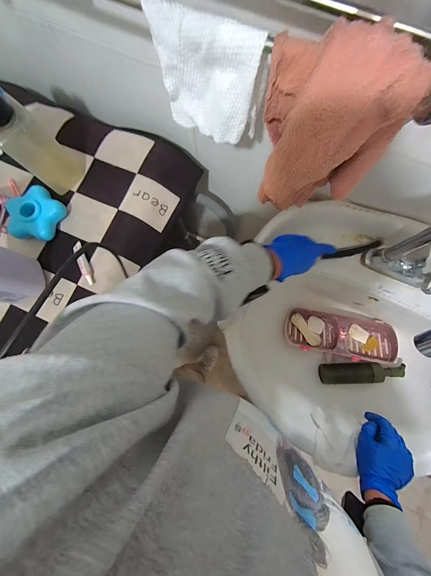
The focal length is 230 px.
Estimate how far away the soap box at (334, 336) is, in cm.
56.9
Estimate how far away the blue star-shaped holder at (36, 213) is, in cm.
43.8
